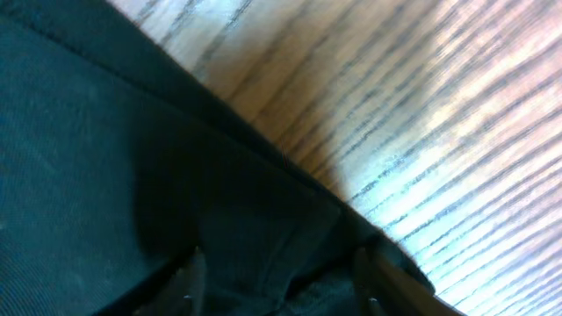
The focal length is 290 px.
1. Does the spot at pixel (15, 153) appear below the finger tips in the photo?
No.
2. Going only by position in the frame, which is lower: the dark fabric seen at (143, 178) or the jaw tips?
The jaw tips.
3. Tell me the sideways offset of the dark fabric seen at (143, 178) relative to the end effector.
Left 4.0 cm.
